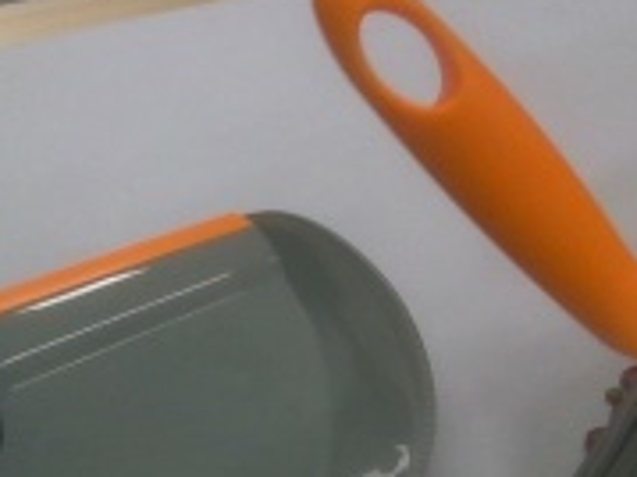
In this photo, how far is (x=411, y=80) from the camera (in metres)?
0.400

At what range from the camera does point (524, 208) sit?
0.165 metres

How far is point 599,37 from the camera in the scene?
18.58 inches

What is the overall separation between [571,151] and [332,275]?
16.2cm

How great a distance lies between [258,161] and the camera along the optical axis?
326 millimetres

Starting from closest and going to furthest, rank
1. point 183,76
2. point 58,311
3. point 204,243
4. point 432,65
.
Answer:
point 58,311 → point 204,243 → point 183,76 → point 432,65

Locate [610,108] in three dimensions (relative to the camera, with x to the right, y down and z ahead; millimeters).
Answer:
(145, -65, 398)

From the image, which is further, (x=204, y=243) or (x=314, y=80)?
(x=314, y=80)

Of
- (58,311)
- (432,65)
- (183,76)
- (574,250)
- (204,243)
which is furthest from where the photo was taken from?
(432,65)

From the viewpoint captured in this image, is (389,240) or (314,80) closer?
(389,240)

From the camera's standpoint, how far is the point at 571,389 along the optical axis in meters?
0.242

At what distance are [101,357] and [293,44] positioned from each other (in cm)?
24.6

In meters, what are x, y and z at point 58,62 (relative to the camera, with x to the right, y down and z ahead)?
(-0.130, -0.088, 0.379)

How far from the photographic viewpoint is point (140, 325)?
0.239m

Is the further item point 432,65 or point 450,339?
point 432,65

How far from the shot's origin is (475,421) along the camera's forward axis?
228mm

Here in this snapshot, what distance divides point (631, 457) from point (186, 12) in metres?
0.340

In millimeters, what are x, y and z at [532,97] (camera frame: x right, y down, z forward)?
(107, -71, 399)

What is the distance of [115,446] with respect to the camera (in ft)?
0.670

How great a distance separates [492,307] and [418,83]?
0.542ft

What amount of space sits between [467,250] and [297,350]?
8.7 cm

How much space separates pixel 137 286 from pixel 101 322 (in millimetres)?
19

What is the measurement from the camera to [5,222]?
0.278 m
